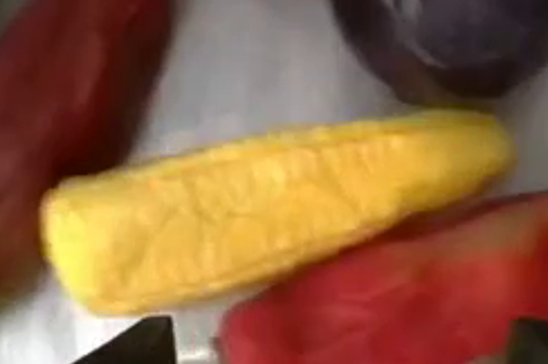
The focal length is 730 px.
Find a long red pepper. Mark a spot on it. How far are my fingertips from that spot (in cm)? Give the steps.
Where the fingertips would meet: pixel (342, 354), depth ~ 11.0 cm
Long red pepper: pixel (448, 297), depth ~ 16.1 cm
Forward = object depth - fingertip depth = 16.1 - 11.0 = 5.1 cm
Right of the fingertips ~ 2.8 cm
Down from the fingertips ~ -0.3 cm
Straight-line distance = sqrt(forward**2 + right**2 + down**2) = sqrt(5.1**2 + 2.8**2 + (-0.3)**2) = 5.8 cm
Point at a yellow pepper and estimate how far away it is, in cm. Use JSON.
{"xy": [268, 214], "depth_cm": 16.2}
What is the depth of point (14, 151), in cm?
16.9
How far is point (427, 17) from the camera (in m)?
0.160
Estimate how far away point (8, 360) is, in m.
0.197
